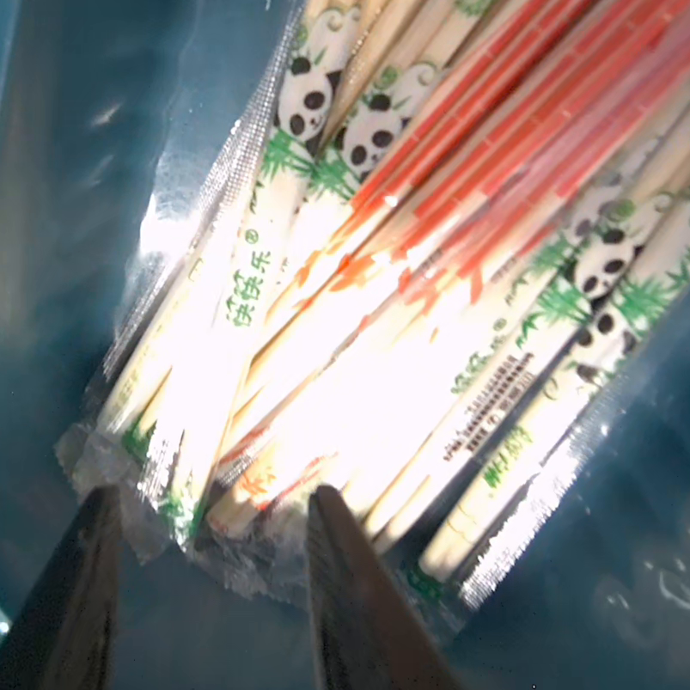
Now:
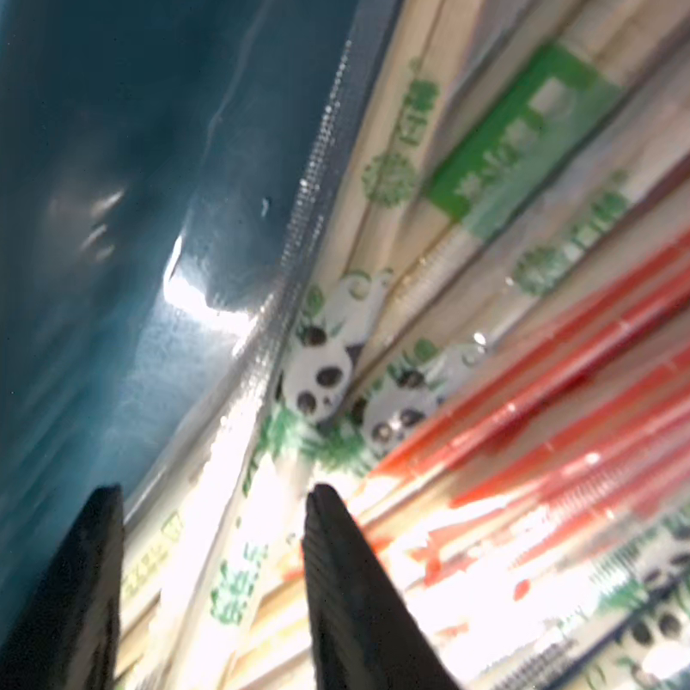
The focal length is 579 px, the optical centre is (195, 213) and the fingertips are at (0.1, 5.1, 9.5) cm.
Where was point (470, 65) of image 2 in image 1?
out of view
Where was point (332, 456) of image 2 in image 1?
[321, 181]
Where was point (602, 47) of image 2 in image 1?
out of view
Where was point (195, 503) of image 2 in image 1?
[213, 241]
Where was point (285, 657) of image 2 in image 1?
[287, 391]
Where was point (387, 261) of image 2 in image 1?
out of view
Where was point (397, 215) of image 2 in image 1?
out of view
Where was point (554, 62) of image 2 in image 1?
out of view
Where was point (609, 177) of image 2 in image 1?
out of view
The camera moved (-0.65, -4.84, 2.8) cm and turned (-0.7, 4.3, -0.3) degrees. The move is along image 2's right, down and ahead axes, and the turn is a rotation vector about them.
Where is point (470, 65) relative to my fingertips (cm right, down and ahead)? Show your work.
Match in image 1: out of view, so can't triangulate
Estimated depth ≈ 8.5 cm
Right of the camera ≈ 4.0 cm
Down from the camera ≈ -2.0 cm
From the fingertips = (right, down, depth) − fingertips = (4.0, -2.0, 8.5) − (0.1, 5.1, 9.5) = (3.9, -7.1, -1.0) cm
Between the fingers? no
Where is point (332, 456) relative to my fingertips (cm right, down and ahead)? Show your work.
Match in image 1: (321, 181)
Lens distortion: small
With the camera's turn undone = (321, 181) rotated by (0.7, -4.3, 0.3) degrees = (276, 175)
Disparity in y = 175 − 456 = -281 px
Pixels from centre = 175 − 213 = -38 px
Depth = (focal length × move down − pixels from centre × move ahead) ÷ disparity = (579 × (-4.84) − (-38) × 2.8) ÷ (-281) = (-2802.36 − (-106.4)) ÷ (-281) = -2695.96 ÷ (-281) = 9.6 cm
Right of the camera ≈ 2.3 cm
Down from the camera ≈ 3.8 cm
From the fingertips = (right, down, depth) − fingertips = (2.3, 3.8, 9.6) − (0.1, 5.1, 9.5) = (2.2, -1.3, 0.1) cm
Between the fingers? maybe
